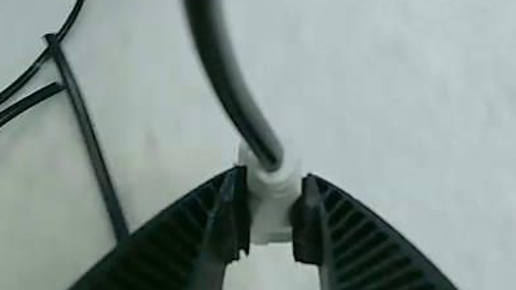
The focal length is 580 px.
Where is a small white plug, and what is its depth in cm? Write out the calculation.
Pixel: (274, 189)
Edges: (250, 194), (301, 186)
Size in pixels = √((301 − 250)² + (194 − 186)²) = 52 px
Actual size ≈ 1.2 cm
Depth = focal length × actual size ÷ size in pixels = 580 × 1.2 ÷ 52 = 13.4 cm
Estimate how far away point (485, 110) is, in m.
0.224
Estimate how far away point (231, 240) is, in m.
0.124
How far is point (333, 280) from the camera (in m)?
0.101
